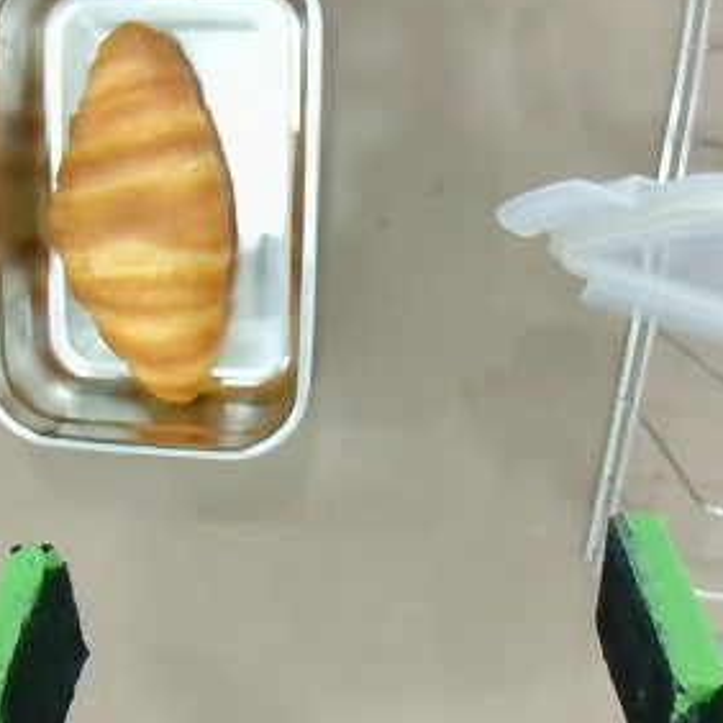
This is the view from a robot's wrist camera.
Suppose two copies of the ridged glossy croissant slid sideways at the same speed in opposite directions. Which way, right or left, is the one that exits the photo last going?
=> right
Does dragging the container at pixel x=237, y=1 rightward take it away from the middle of the image?
=> no
